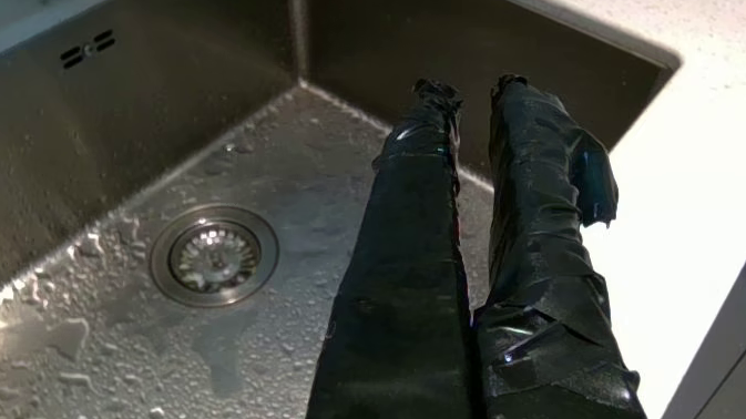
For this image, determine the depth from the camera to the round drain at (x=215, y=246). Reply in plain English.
Along the camera's viewing axis, the round drain at (x=215, y=246) is 65.7 centimeters out.

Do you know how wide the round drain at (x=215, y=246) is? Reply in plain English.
Width-wise, the round drain at (x=215, y=246) comes in at 11.1 centimeters.

